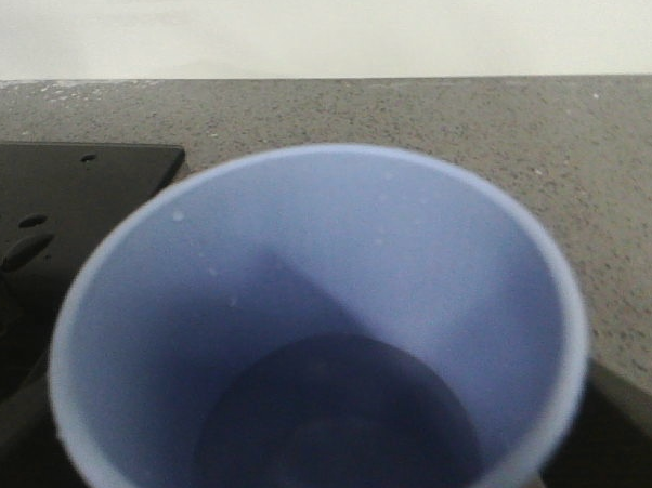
Along the optical axis, the surface at (317,247) lies beyond the surface at (133,348) by 23 mm.
The distance separating the surface at (166,239) and the surface at (372,394) is roughly 60 mm.
The depth of the surface at (234,365) is 119 mm.
Relative to the camera, the surface at (166,239) sits at a depth of 96 mm.
